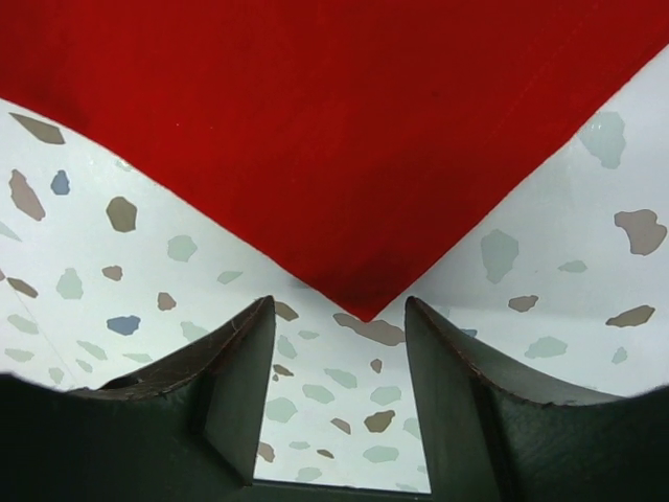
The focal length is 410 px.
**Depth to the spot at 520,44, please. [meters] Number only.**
0.104

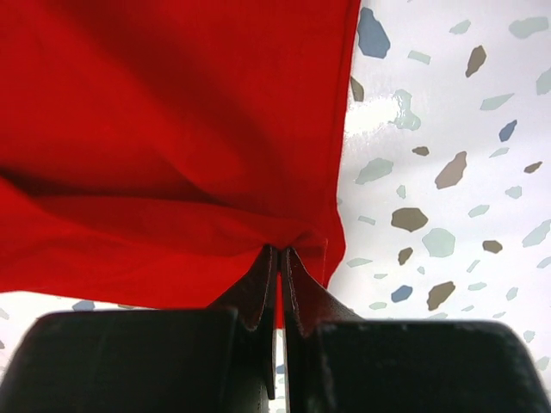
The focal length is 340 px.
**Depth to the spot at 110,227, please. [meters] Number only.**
0.175

